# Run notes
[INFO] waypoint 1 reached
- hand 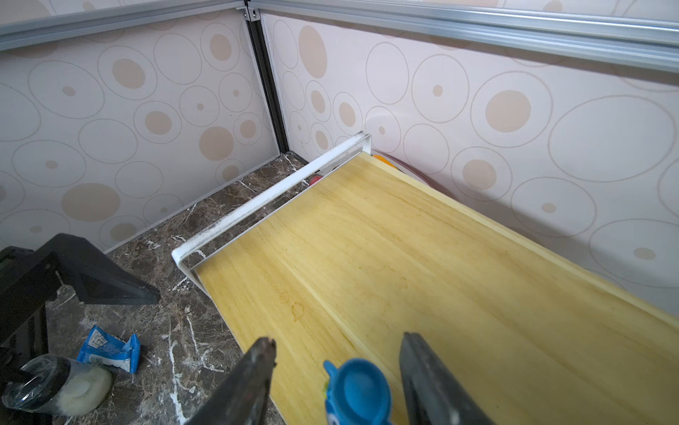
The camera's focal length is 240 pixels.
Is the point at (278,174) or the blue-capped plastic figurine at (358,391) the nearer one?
The blue-capped plastic figurine at (358,391)
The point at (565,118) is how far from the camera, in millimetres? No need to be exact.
305 mm
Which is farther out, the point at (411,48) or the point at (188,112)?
The point at (188,112)
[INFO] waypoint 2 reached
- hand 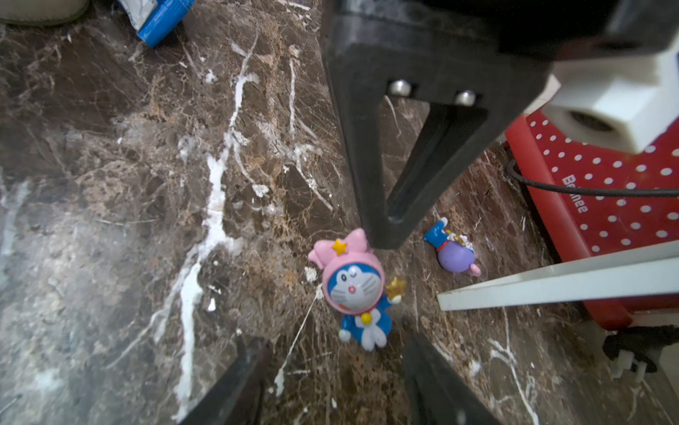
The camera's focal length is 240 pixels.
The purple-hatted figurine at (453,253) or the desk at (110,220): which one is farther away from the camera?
The purple-hatted figurine
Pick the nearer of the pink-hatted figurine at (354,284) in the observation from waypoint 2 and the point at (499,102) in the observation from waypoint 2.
The point at (499,102) in the observation from waypoint 2
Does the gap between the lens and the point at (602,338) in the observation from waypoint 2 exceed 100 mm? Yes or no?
Yes
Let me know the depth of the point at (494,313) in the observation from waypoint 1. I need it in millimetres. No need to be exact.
150 mm
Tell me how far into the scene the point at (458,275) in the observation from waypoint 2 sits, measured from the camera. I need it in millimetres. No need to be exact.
216 mm
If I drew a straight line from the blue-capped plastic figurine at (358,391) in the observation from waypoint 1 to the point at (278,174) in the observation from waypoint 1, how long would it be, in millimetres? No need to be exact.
755 mm
